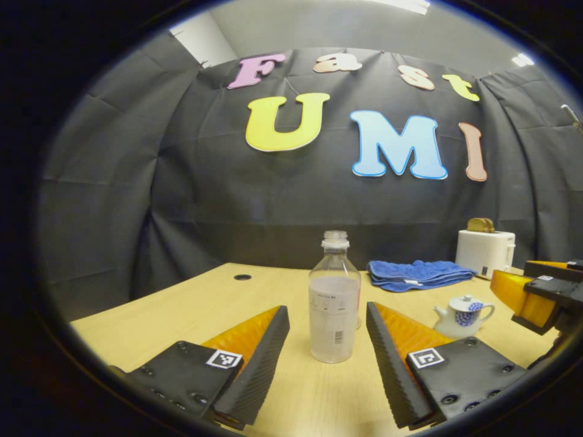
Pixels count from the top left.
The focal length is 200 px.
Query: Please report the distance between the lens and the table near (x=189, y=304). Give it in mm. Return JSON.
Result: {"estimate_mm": 382}
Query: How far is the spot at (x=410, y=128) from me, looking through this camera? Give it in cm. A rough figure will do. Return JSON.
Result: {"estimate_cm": 57}
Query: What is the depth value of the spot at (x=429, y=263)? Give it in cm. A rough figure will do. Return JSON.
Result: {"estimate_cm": 54}
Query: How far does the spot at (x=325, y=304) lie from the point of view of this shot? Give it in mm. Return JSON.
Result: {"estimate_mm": 193}
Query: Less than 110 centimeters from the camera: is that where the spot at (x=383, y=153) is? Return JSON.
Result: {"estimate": true}
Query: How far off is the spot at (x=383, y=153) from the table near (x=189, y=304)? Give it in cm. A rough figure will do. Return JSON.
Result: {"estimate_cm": 79}
